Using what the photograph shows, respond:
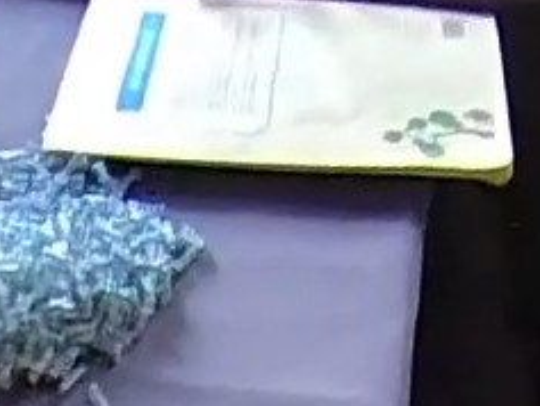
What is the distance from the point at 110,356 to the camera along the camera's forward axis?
0.50 m

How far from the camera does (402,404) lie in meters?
0.48

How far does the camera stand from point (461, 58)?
63.3 cm

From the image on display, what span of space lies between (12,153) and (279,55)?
0.457ft

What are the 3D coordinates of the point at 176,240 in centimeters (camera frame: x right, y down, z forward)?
(-3.9, 1.6, 54.3)

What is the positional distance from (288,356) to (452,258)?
188mm

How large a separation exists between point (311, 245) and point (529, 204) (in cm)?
16.0

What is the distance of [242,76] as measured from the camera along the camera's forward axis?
62.4 centimetres

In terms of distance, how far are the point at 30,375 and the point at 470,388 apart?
294 mm

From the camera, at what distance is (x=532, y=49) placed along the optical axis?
2.105ft

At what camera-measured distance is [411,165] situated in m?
0.57

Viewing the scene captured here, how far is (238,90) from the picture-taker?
0.62 meters

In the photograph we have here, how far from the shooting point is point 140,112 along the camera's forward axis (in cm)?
59.6

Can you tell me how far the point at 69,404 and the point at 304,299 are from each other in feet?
0.35

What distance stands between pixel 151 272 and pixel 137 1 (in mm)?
192

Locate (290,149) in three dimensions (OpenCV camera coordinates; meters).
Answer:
(0.009, -0.024, 0.581)

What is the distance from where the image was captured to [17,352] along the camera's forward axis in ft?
1.62

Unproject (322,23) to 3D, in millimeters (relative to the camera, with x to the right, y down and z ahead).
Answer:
(27, -92, 659)
